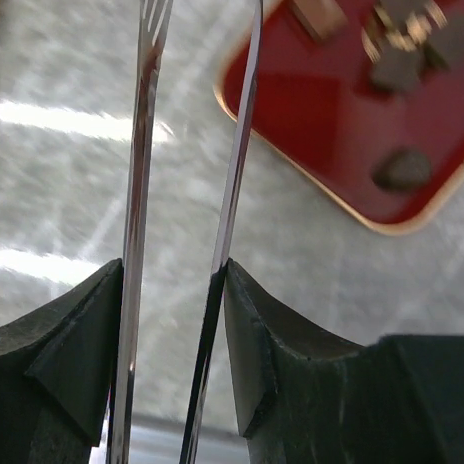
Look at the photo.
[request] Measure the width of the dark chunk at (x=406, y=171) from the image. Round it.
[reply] 3 centimeters
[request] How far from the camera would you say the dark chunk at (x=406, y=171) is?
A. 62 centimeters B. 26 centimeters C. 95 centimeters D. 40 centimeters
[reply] B
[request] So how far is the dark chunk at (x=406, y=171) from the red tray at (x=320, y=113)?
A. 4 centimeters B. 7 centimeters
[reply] B
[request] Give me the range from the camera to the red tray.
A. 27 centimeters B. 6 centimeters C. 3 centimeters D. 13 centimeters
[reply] A
